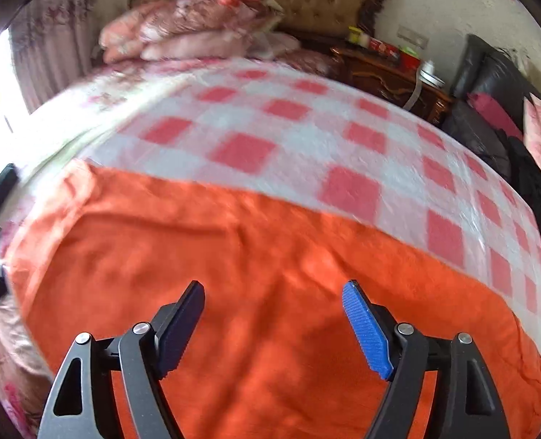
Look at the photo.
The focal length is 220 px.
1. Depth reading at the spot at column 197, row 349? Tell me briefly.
Estimated at 11.2 centimeters.
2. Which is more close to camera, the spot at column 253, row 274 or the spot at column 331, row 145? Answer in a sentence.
I'd say the spot at column 253, row 274.
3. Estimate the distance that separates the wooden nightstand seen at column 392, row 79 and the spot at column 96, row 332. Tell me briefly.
Around 111.7 centimeters, point to point.
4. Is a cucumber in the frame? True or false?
false
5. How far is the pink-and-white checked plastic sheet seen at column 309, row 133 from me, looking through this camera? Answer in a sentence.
I'd estimate 25.6 centimeters.
